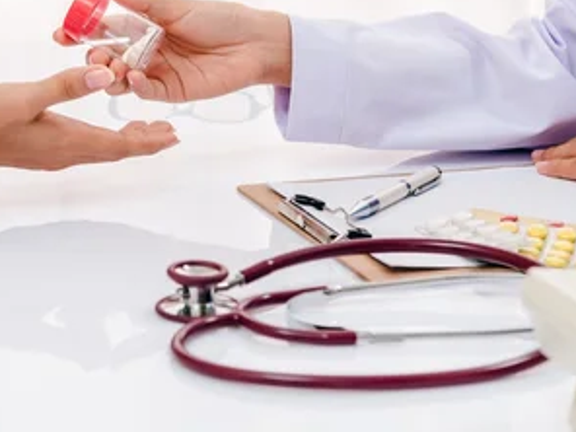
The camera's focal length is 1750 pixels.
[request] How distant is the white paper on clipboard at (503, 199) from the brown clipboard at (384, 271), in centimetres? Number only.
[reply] 19.2
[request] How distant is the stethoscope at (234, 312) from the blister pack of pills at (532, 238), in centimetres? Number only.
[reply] 21.1
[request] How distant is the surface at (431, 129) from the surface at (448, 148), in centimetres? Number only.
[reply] 1.9
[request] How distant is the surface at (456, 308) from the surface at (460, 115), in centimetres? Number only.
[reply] 41.2
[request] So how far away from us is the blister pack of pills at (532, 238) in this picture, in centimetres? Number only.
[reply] 98.3
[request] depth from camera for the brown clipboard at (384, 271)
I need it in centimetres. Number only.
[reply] 94.6
